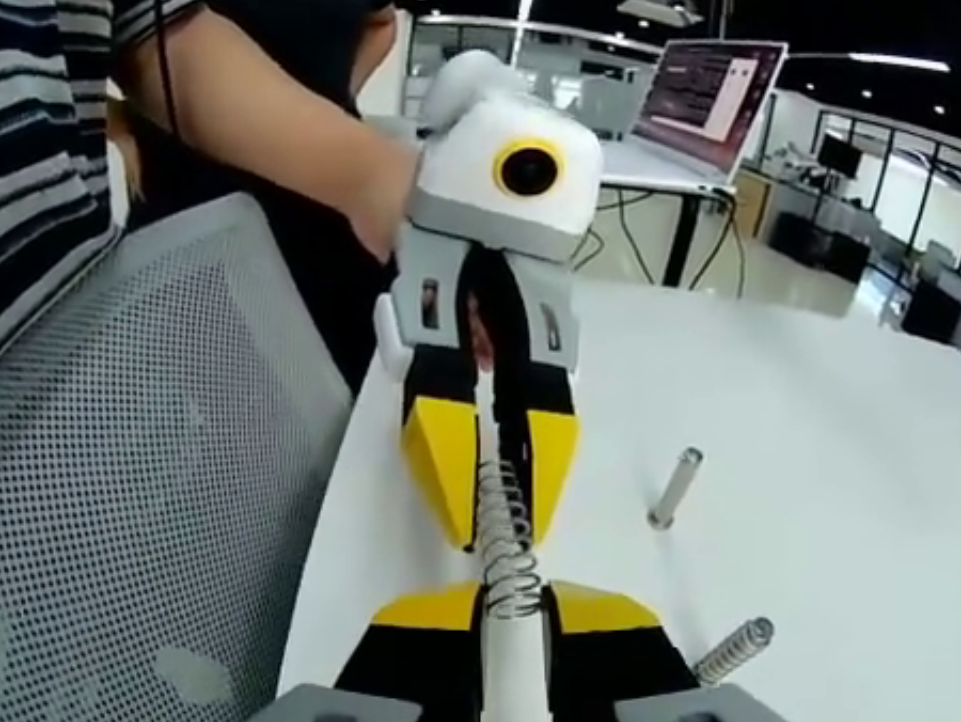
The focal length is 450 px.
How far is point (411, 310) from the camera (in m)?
0.163
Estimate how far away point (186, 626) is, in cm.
15.4
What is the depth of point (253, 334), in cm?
24.2
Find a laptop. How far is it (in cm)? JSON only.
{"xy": [682, 146], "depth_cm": 61.3}
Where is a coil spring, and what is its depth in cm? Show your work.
Position in the image: (511, 575)
Opposite edges: (478, 542), (532, 534)
Apparent size = sqrt((532 - 478)**2 + (542 - 534)**2) = 55 px
True size ~ 1.7 cm
Depth = focal length * true size / apparent size = 450 * 1.7 / 55 = 13.9 cm
